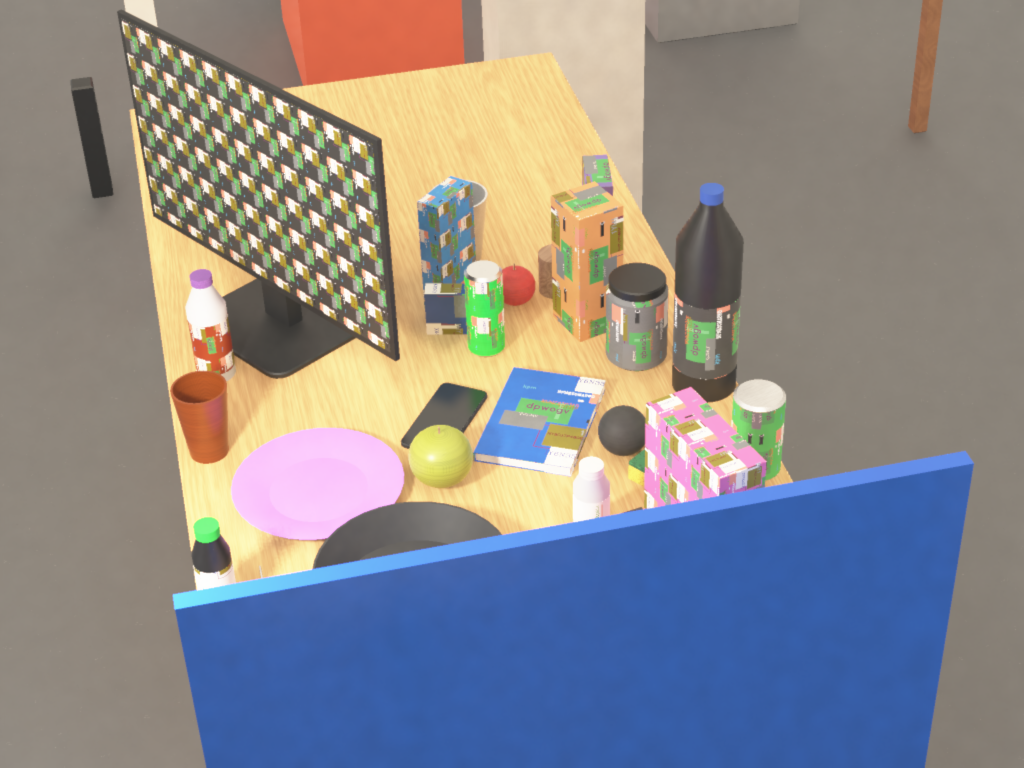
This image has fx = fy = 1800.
Where along the depth axis is the box at [446, 231], counting from the camera? In cm, please. around 256 centimetres
What is the depth value of the ball at [622, 430]? In cm, please. around 232 centimetres
The point at [331, 272] further away than the bottle at [211, 555]? (yes/no) yes
What's the camera depth reading for the point at [285, 530]? In cm, please. around 225 centimetres
